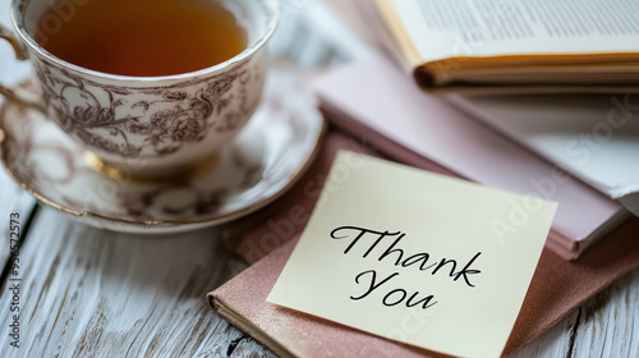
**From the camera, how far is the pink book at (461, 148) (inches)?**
The depth is 14.7 inches.

